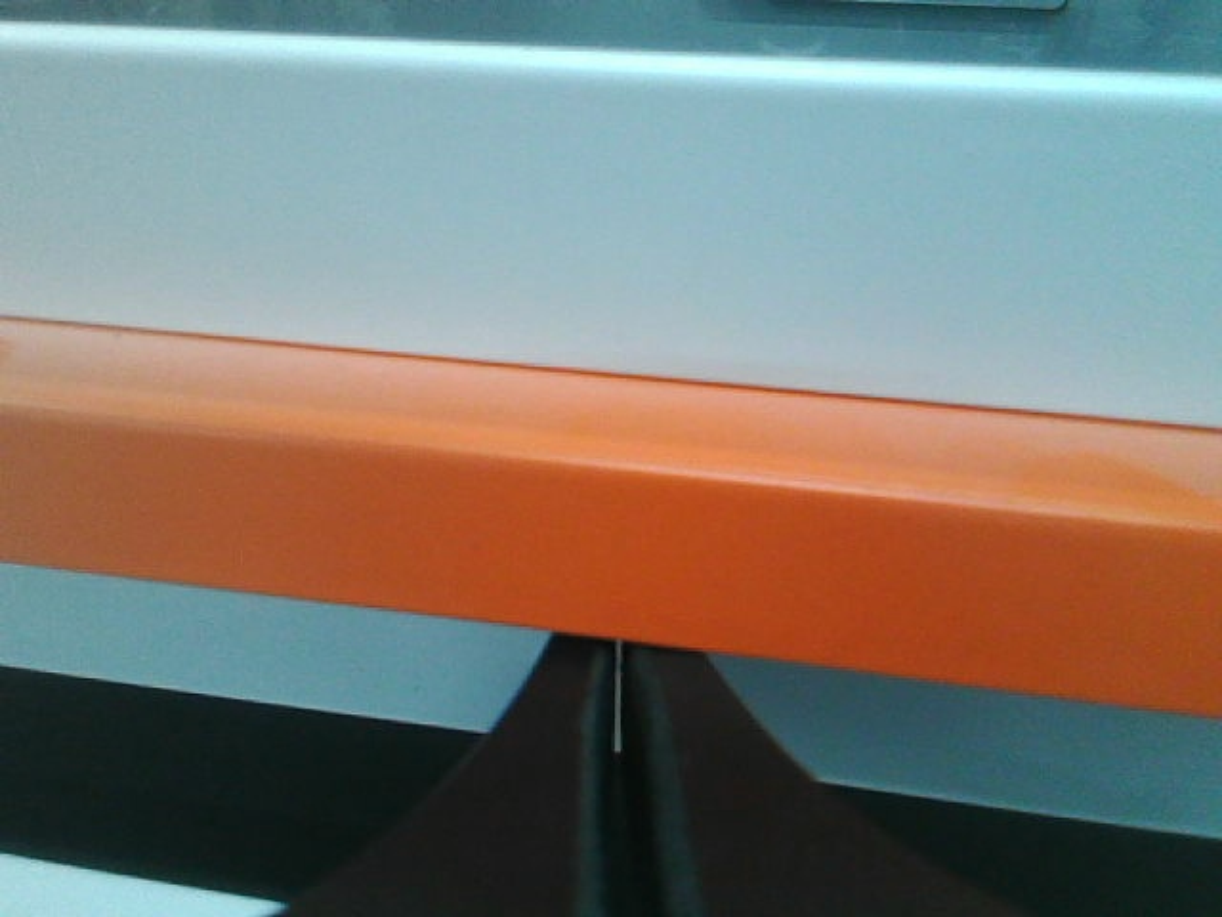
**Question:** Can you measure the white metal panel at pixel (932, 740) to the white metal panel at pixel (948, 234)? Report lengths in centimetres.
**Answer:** Close to 9.9 centimetres.

